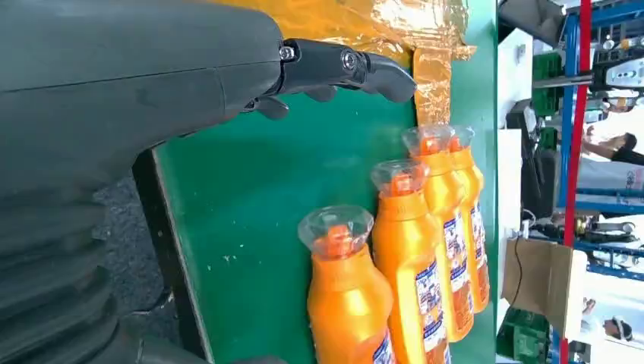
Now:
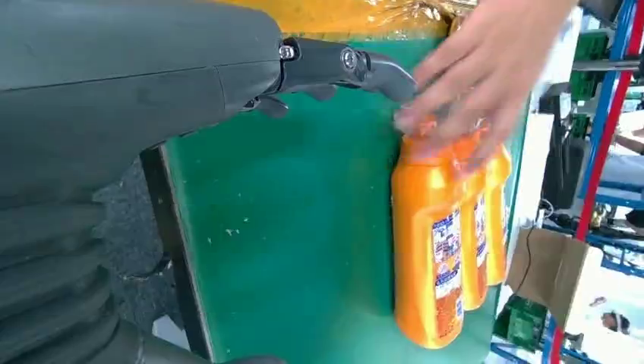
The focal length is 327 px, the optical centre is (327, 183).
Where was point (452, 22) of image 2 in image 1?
[414, 53]
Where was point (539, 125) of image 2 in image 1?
[509, 140]
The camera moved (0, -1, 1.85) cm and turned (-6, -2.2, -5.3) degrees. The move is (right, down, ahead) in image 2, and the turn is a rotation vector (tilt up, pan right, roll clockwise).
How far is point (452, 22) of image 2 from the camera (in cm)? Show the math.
Same point in image 1: (414, 53)
Lens distortion: small
Corrected for the turn = (414, 53) rotated by (6, 2.2, 5.3) degrees = (446, 20)
Disparity in x = 446 - 452 = -6 px, too small to triangulate
Depth by eye ≈ 36.6 cm
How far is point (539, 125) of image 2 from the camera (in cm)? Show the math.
Same point in image 1: (509, 140)
Lens distortion: small
Corrected for the turn = (509, 140) rotated by (6, 2.2, 5.3) degrees = (534, 122)
Disparity in x = 534 - 539 = -5 px, too small to triangulate
Depth by eye ≈ 69.8 cm
